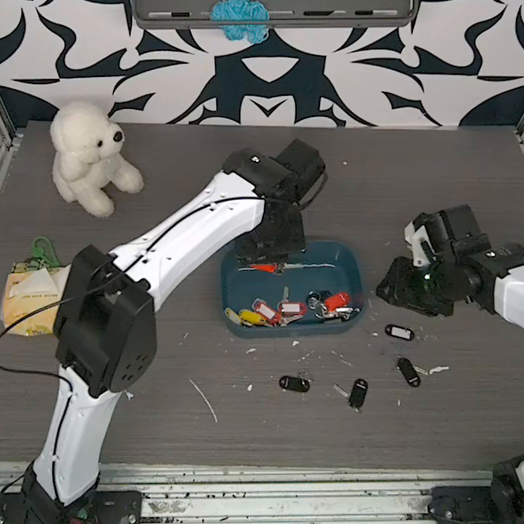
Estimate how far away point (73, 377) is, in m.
0.56
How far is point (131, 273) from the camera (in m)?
0.52
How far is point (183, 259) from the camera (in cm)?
54.3
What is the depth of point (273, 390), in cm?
87.1
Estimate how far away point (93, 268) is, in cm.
51.7
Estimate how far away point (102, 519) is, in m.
0.75
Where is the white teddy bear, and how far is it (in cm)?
(88, 162), 97.9 cm
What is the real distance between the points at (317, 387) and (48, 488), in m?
0.42
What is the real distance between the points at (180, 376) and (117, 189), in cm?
39.4
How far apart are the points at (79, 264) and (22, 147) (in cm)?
76.9
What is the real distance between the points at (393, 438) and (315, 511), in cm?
16.1
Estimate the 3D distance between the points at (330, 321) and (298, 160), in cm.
34.8
